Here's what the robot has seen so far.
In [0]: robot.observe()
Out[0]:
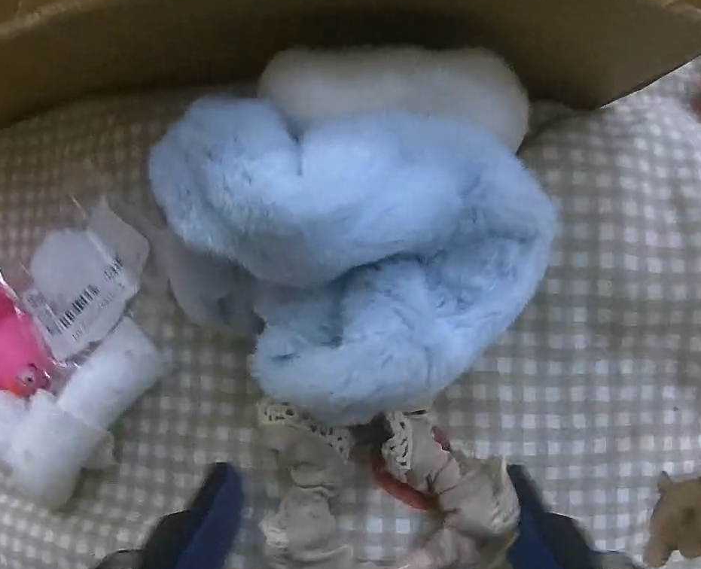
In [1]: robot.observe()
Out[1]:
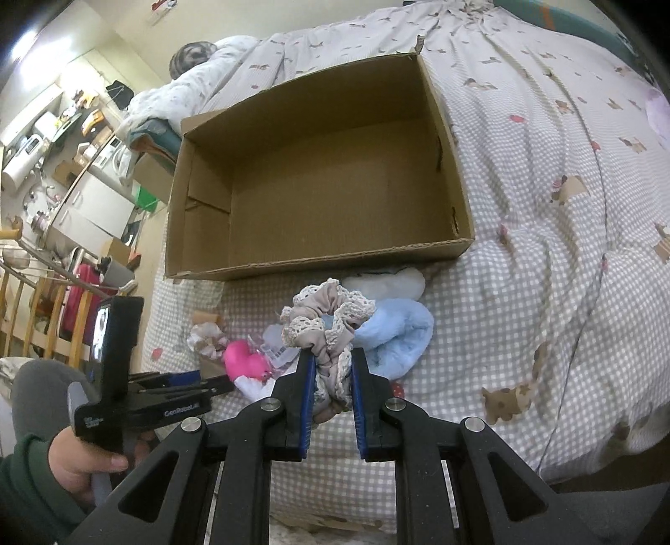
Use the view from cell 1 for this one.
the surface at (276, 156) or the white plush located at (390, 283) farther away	surface at (276, 156)
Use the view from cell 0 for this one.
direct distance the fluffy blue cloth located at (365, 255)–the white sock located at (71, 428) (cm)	9.6
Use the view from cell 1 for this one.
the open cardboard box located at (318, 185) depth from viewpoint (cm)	28.3
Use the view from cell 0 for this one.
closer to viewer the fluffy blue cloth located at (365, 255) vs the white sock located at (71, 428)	fluffy blue cloth
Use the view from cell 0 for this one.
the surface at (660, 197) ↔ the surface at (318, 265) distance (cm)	9.9
